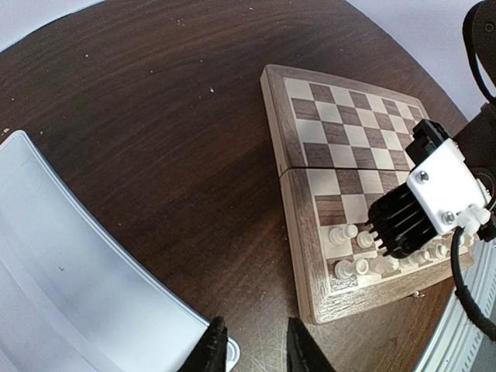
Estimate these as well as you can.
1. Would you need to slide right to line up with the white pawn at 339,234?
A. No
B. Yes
B
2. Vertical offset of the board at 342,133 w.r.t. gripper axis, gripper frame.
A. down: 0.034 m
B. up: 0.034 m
B
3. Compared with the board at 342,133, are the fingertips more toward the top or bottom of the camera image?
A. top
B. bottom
B
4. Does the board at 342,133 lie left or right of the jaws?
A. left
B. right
B
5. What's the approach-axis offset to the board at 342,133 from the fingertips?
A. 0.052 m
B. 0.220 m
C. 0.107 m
B
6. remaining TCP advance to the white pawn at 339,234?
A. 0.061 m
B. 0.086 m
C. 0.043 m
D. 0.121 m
D
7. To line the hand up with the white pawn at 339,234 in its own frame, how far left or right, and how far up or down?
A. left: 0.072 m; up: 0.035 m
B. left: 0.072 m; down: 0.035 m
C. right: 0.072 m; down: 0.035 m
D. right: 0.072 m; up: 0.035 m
C
